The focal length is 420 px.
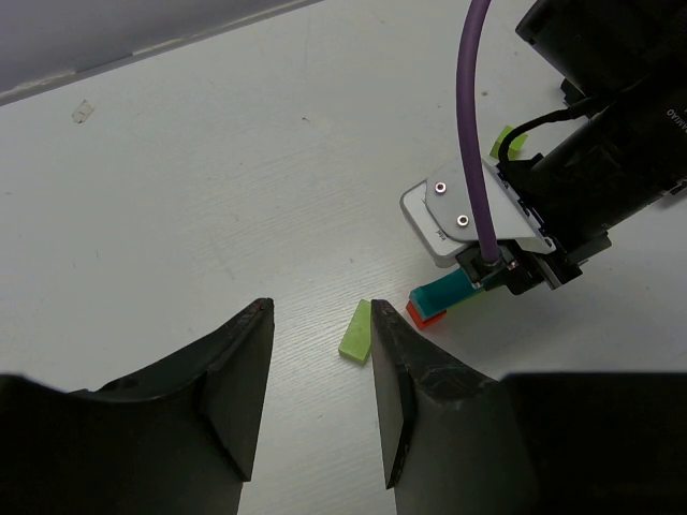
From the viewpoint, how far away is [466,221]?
20.1 cm

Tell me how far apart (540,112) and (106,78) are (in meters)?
0.51

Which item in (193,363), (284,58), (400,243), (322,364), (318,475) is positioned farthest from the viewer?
(284,58)

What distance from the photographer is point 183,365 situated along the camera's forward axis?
0.09 meters

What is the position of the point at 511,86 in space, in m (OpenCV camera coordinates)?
(0.203, -0.202, 0.482)

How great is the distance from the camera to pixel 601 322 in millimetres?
382

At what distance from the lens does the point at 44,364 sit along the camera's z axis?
391 millimetres

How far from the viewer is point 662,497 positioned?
1.10 inches

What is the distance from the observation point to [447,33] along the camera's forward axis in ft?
1.69

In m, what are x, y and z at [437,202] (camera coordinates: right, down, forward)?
(0.050, -0.029, 0.206)

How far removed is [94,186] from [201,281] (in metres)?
0.17

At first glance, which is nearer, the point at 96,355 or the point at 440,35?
the point at 96,355

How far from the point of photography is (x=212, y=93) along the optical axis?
19.54 inches

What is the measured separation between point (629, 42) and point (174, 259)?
389 millimetres

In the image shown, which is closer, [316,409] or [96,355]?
[316,409]

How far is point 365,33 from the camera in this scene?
1.705 feet

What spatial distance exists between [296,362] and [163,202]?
0.732ft
